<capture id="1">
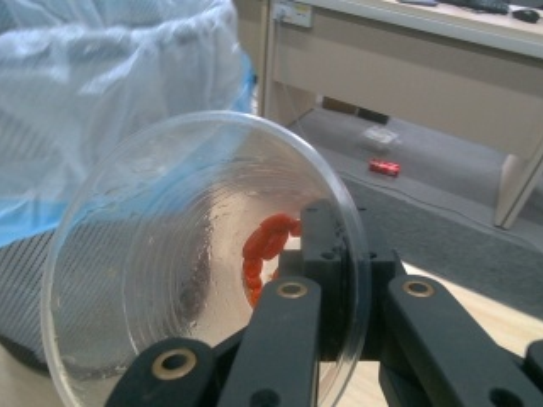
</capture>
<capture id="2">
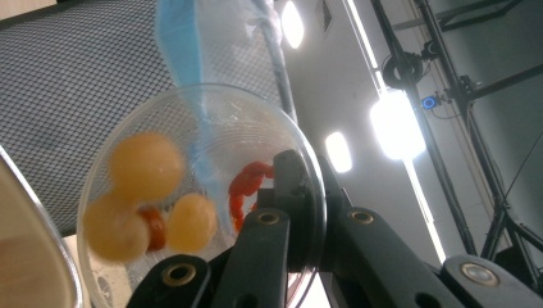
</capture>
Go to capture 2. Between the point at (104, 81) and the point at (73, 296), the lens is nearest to the point at (73, 296).
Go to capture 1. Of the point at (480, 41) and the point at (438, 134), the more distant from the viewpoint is the point at (438, 134).
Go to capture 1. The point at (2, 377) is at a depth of 12.4 in.
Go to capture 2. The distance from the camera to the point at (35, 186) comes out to 7.6 in.
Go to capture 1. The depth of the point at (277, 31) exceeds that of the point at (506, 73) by 14.0 in.
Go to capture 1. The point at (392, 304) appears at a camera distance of 2.6 in.
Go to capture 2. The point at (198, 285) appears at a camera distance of 2.1 in.
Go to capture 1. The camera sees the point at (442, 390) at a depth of 1.9 in.
